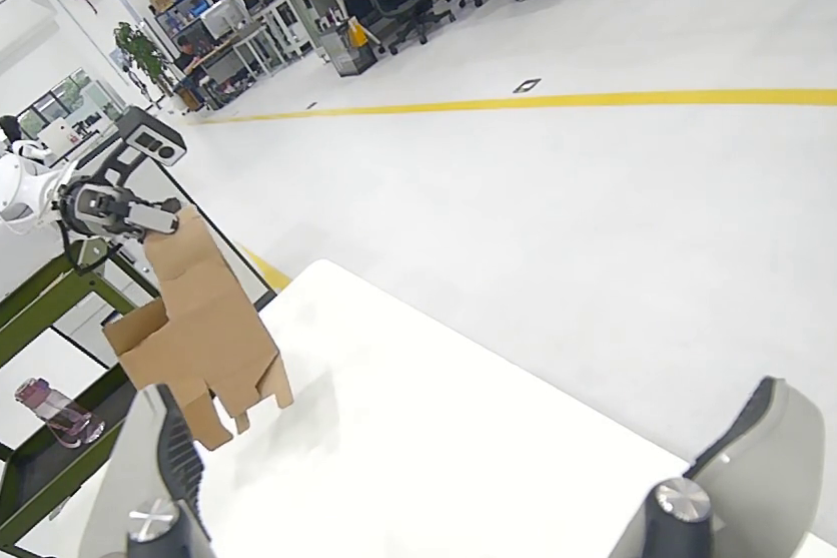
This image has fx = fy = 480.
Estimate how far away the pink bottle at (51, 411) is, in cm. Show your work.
True size ≈ 18.3 cm
Edge pixels: (19, 389), (93, 440)
Size in the image = √((93 − 19)² + (440 − 389)²) = 90 px
Distance from the camera = focal length × true size ÷ size in the image = 480 × 18.3 ÷ 90 = 97.6 cm
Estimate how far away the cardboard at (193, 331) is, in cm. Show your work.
True size ≈ 14.0 cm
Edge pixels: (126, 371), (248, 300)
Size in the image = √((248 − 126)² + (371 − 300)²) = 141 px
Distance from the camera = focal length × true size ÷ size in the image = 480 × 14.0 ÷ 141 = 47.7 cm
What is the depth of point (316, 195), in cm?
282.0
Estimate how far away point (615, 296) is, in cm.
132.1
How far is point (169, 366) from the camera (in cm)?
47.7
